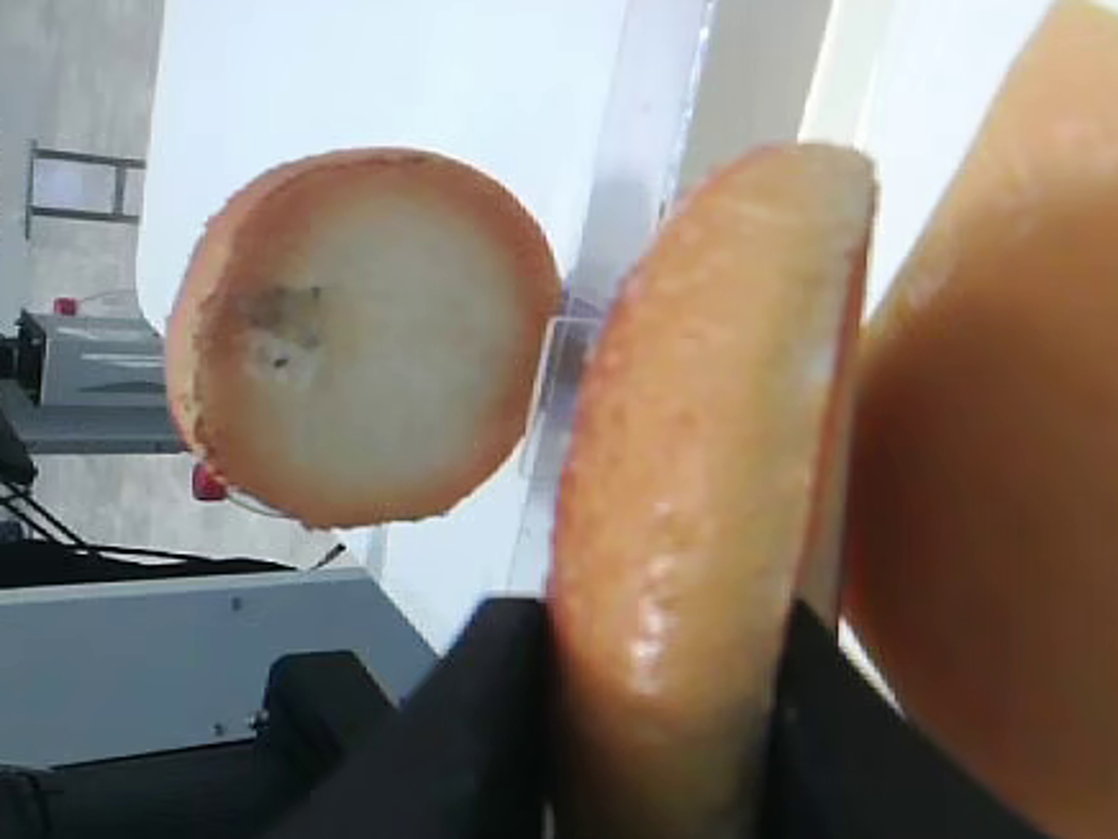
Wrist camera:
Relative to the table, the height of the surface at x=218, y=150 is 0.0 inches.
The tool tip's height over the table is 4.4 inches.
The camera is 7.3 inches above the table.
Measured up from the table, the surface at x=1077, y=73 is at 2.1 inches.
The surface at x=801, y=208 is 4.3 inches above the table.
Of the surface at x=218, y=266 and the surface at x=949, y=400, the surface at x=218, y=266 is higher.
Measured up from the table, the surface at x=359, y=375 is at 2.5 inches.
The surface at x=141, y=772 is 2.6 inches above the table.
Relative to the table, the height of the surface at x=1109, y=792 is 2.2 inches.
